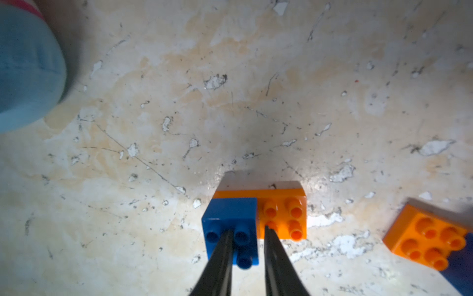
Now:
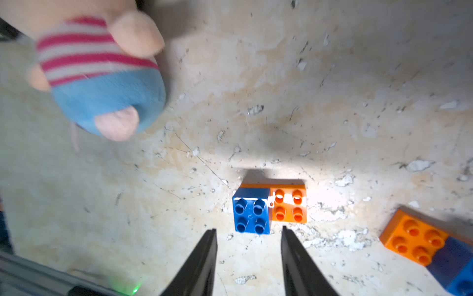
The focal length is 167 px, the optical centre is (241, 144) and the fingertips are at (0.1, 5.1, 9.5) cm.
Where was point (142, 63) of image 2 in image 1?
out of view
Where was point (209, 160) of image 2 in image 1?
[154, 161]
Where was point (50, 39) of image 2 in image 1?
out of view
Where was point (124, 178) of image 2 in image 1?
[30, 196]
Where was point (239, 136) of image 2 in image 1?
[194, 124]
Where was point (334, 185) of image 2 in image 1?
[328, 181]
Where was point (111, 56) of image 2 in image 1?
out of view
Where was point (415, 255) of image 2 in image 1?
[430, 260]
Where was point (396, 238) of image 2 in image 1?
[407, 241]
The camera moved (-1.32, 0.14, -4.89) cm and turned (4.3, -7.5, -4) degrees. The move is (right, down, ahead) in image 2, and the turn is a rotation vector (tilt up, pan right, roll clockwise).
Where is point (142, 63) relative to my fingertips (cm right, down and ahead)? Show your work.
Match in image 1: out of view, so can't triangulate
Depth ≈ 12.3 cm
Right of the camera ≈ -7.4 cm
Down from the camera ≈ -5.6 cm
From the fingertips = (right, down, depth) − fingertips = (-7.4, -5.6, 12.3) − (0.1, 5.1, 9.5) = (-7.5, -10.7, 2.8) cm
Would closing now pinch that exact spot? no
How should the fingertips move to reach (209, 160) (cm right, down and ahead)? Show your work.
Match in image 1: (154, 161)
Lens distortion: small
With the camera's turn undone = (154, 161) rotated by (-4.3, 7.5, 4) degrees = (178, 167)
Disparity in x = 178 − 209 = -31 px
Pixels from centre = 178 − 241 = -63 px
Depth = (focal length × move right − pixels from centre × move ahead) ÷ disparity = (167 × (-1.32) − (-63) × (-4.89)) ÷ (-31) = (-220.44 − 308.07) ÷ (-31) = -528.51 ÷ (-31) = 17.0 cm
Right of the camera ≈ -3.4 cm
Down from the camera ≈ 1.5 cm
From the fingertips = (right, down, depth) − fingertips = (-3.4, 1.5, 17.0) − (0.1, 5.1, 9.5) = (-3.5, -3.6, 7.5) cm
Would closing now pinch that exact spot? no
